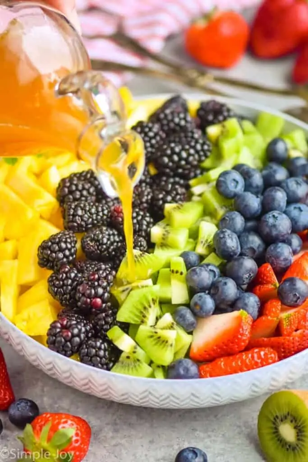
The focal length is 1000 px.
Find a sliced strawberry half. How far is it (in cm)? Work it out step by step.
Position in the image: (220, 335)
Edge pixels: (190, 351), (252, 319)
Size in the image = √((252 - 190)² + (351 - 319)²) = 70 px
Real size ≈ 3.4 cm
Depth = focal length · real size / size in the image = 1000 · 3.4 / 70 = 48.6 cm
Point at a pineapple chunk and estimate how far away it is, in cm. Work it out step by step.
Position in the image: (31, 252)
Edge pixels: (23, 284), (43, 219)
Size in the image = √((43 - 23)² + (284 - 219)²) = 68 px
Real size ≈ 3.5 cm
Depth = focal length · real size / size in the image = 1000 · 3.5 / 68 = 51.5 cm
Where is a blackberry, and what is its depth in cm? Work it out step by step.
Position in the image: (181, 154)
Edge pixels: (155, 167), (209, 142)
Size in the image = √((209 - 155)² + (167 - 142)²) = 60 px
Real size ≈ 3.4 cm
Depth = focal length · real size / size in the image = 1000 · 3.4 / 60 = 56.7 cm
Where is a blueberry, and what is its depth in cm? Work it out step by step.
Position in the image: (274, 227)
Edge pixels: (260, 235), (289, 218)
Size in the image = √((289 - 260)² + (235 - 218)²) = 34 px
Real size ≈ 1.8 cm
Depth = focal length · real size / size in the image = 1000 · 1.8 / 34 = 52.9 cm
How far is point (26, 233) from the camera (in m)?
0.530
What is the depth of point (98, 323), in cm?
49.7
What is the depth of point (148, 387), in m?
0.476
